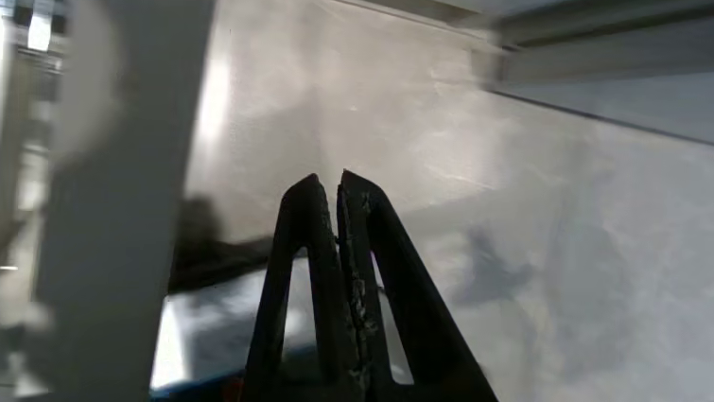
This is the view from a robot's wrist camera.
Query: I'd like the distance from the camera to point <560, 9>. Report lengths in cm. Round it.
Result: 76
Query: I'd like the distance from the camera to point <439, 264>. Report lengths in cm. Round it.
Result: 104
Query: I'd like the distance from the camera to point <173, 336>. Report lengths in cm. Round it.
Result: 64
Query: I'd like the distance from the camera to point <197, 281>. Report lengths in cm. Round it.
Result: 67
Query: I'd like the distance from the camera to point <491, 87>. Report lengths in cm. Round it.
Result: 100
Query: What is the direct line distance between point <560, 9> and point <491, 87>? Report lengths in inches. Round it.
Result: 10
